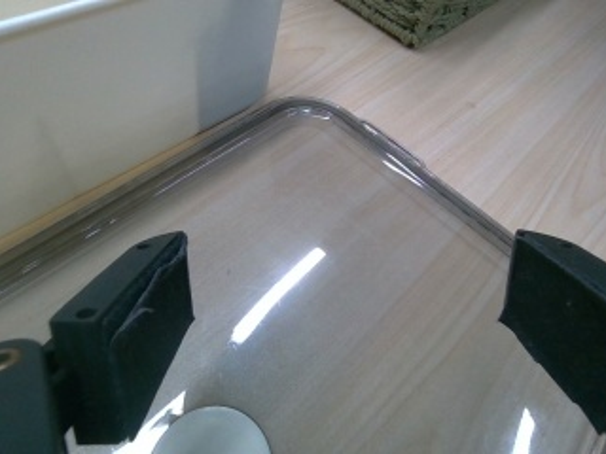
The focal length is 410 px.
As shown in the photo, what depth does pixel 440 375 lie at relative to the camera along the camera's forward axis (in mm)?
148

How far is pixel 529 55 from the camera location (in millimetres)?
277

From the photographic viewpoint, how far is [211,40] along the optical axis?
15.2 centimetres

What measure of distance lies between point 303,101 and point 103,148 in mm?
103

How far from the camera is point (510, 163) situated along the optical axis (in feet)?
0.710

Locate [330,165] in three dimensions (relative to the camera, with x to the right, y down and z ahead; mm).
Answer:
(13, -29, 194)

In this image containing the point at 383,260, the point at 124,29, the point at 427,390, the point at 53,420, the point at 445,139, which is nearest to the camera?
the point at 53,420

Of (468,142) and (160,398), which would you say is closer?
(160,398)

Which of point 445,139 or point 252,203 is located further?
point 445,139

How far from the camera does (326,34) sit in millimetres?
254

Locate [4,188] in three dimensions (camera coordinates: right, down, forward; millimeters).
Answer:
(-96, -12, 133)

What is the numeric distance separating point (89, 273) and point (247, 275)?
0.184ft

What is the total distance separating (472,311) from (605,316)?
0.102 meters

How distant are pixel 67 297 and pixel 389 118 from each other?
0.172m

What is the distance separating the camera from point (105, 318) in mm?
63

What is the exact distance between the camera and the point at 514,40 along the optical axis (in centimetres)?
28.4

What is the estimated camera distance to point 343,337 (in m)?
0.150

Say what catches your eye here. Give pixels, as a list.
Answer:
- clear plastic lid (334, 246)
